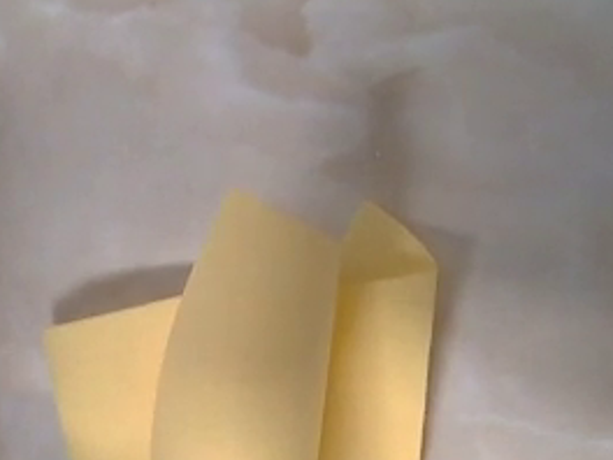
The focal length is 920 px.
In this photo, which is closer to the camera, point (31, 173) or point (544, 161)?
point (544, 161)

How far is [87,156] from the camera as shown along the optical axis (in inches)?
6.44

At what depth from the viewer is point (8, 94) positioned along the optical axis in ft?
0.567

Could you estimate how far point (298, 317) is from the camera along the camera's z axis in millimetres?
124

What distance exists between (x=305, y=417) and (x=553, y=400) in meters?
0.033

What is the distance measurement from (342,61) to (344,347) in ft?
0.138

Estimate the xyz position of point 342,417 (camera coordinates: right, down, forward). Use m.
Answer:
(0.005, 0.028, 0.137)

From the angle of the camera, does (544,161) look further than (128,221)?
No

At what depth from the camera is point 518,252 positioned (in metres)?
0.125

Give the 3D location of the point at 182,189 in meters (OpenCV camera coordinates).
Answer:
(-0.021, -0.007, 0.153)

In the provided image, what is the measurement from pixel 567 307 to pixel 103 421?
3.38 inches

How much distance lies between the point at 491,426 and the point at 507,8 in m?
0.056

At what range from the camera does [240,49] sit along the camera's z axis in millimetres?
146

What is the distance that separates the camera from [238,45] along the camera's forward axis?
0.146m

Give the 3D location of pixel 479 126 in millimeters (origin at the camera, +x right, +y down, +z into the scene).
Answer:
(23, -14, 127)

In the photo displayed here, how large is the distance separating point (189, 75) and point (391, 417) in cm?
6.4

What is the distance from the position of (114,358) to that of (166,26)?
0.058 meters

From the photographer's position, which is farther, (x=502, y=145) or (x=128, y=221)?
(x=128, y=221)

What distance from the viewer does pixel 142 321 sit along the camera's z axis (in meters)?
0.157

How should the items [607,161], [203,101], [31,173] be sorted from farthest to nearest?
[31,173]
[203,101]
[607,161]

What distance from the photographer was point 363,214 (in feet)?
0.447

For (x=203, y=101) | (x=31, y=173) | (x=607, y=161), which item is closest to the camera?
(x=607, y=161)

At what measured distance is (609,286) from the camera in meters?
0.120
